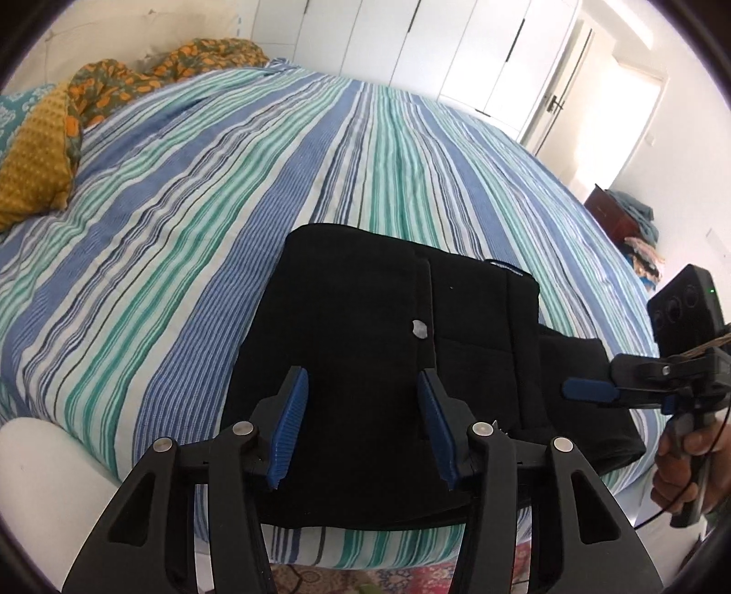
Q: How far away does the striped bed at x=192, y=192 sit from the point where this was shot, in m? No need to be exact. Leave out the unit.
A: 0.29
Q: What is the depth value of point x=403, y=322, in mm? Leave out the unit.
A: 154
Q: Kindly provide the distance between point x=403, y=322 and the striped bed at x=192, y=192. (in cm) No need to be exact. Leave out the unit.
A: 31
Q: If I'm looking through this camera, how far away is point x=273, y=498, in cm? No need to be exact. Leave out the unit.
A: 10
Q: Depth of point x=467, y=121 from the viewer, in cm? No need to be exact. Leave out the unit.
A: 108
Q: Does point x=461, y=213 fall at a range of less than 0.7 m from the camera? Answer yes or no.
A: Yes.
